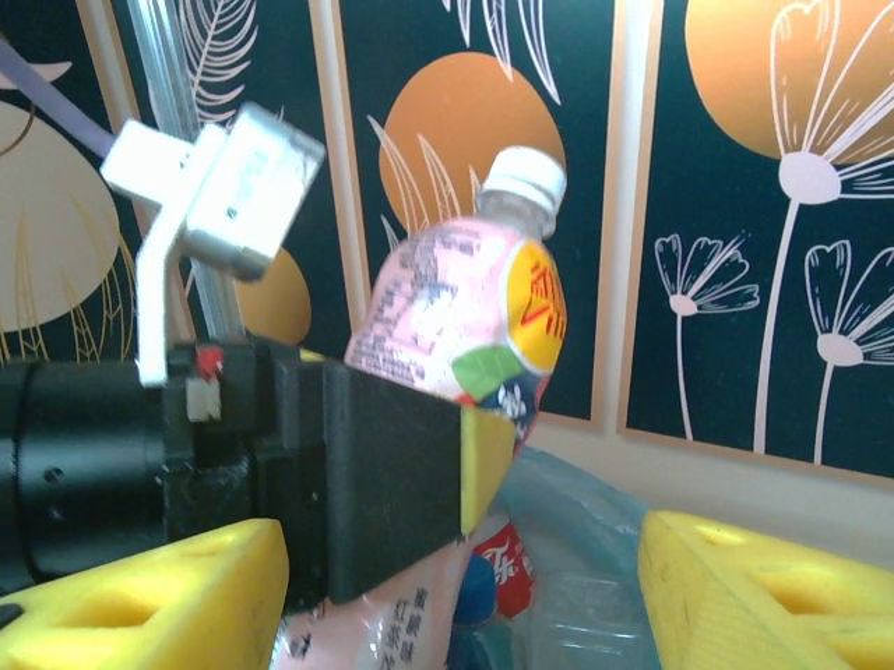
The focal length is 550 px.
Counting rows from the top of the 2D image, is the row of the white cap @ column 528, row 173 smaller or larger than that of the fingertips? Smaller
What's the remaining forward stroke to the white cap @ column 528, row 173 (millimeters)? Around 133 millimeters
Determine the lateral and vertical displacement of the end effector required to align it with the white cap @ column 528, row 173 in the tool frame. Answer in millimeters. Right: 26 millimeters, up: 38 millimeters
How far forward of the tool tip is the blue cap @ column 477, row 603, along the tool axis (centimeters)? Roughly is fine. Around 12 centimeters
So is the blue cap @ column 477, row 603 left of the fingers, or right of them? Right
